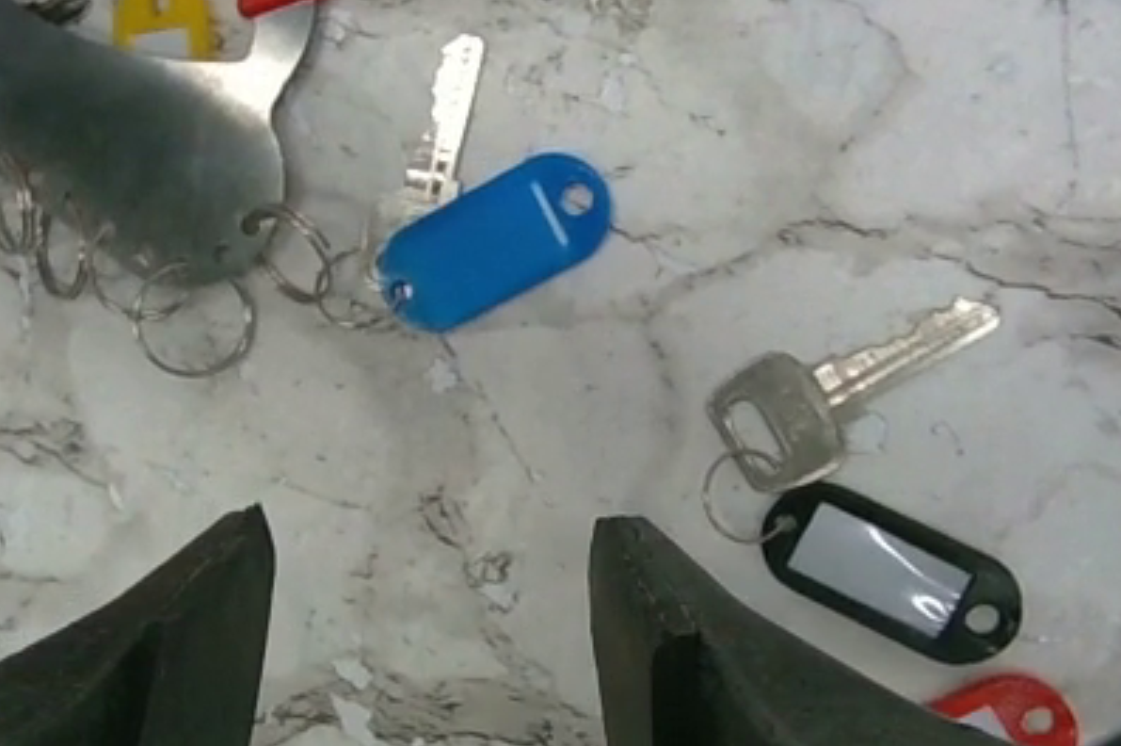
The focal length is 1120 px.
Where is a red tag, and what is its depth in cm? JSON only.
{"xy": [1017, 707], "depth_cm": 20.1}
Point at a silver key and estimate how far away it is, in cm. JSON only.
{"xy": [803, 402], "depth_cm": 20.6}
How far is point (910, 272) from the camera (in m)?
0.199
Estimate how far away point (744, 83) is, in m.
0.203
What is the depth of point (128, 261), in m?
0.241
